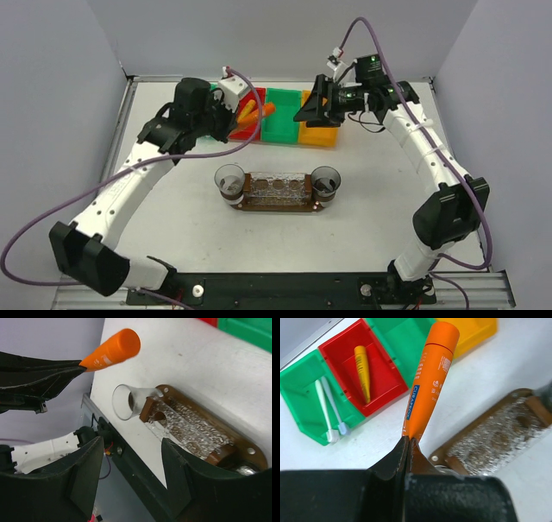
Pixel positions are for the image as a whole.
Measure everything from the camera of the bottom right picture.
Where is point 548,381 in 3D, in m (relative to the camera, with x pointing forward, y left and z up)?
(0.383, -0.311, 0.095)

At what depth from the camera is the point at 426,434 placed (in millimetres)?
399

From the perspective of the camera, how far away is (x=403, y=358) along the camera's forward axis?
0.42m

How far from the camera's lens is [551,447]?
370 mm

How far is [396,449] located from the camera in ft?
0.36

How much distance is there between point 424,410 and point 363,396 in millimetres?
306

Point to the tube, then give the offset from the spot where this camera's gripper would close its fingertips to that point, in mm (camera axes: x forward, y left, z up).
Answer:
(429, 382), offset (-4, -17, 51)

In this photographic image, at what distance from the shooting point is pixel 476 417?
391mm

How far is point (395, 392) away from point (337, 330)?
27.0 cm

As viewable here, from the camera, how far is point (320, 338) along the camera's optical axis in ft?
1.52

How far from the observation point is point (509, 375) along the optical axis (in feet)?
1.29

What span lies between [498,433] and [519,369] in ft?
0.66

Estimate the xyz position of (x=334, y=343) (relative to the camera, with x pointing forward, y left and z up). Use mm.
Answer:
(365, 179, 174)

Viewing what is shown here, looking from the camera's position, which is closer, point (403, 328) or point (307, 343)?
point (403, 328)

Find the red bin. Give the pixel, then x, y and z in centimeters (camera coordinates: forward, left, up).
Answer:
[384, 382], at (41.5, 7.6, 9.8)

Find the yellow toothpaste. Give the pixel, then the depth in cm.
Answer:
(363, 370), 39.1 cm

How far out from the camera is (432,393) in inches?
5.76

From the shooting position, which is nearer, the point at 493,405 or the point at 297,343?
the point at 493,405

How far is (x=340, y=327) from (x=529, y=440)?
1.749 ft

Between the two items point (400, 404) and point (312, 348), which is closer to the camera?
point (400, 404)
